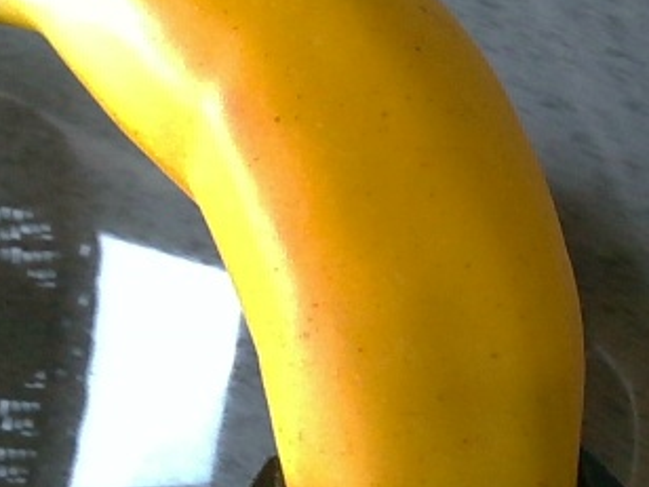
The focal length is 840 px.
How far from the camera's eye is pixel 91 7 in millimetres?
100

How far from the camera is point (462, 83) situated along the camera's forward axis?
0.294ft

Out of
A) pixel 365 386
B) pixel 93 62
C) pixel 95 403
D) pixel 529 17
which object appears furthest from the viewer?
pixel 95 403

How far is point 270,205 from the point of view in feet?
0.284

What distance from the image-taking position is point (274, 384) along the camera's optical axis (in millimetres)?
89

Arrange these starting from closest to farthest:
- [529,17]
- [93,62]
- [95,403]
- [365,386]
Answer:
[365,386] → [93,62] → [529,17] → [95,403]

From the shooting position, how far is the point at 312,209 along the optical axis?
0.276 feet

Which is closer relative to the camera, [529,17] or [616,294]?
[616,294]

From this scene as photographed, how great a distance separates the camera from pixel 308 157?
85 mm

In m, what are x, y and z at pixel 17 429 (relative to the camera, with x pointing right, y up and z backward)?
(-0.122, -0.074, -0.334)

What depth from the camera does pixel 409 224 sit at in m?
0.083

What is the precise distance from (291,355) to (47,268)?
279mm

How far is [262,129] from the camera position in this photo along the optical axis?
0.087 m

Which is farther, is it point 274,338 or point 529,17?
point 529,17

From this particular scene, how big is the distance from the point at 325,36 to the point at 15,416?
0.956 ft

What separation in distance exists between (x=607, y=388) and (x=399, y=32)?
17.2 centimetres

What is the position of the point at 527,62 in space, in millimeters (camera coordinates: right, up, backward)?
(63, 56, -259)

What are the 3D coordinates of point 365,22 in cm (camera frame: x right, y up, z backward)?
(0.4, 2.3, -8.9)

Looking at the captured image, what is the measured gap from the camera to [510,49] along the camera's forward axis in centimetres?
26.3

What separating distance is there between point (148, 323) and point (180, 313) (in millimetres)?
14

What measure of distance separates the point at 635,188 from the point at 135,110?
0.174 metres

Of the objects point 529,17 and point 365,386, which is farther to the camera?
point 529,17

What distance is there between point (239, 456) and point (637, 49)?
18.2cm
